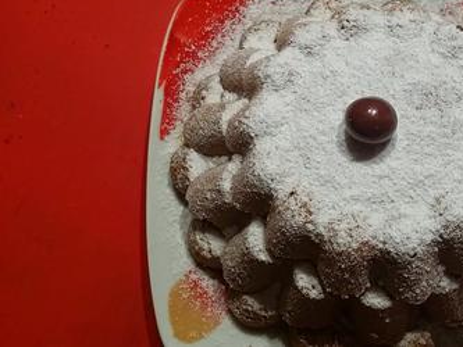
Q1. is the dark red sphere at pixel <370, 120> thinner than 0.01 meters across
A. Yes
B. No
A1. B. No

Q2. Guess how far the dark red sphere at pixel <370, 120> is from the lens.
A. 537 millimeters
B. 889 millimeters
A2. A. 537 millimeters

